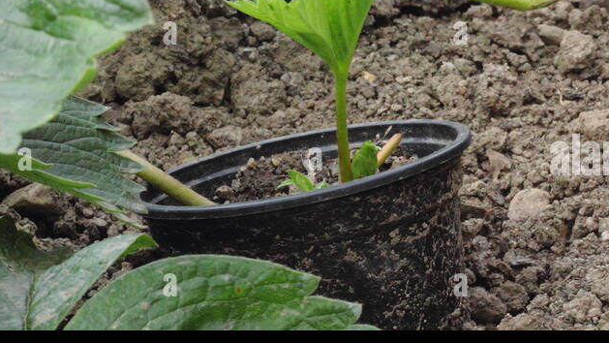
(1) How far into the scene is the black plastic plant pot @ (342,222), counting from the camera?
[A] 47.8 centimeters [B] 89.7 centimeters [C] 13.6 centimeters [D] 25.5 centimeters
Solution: [A]
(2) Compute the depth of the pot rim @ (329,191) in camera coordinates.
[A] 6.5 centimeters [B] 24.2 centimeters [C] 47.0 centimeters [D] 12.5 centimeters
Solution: [C]
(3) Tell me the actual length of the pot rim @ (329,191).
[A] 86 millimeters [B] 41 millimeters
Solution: [A]
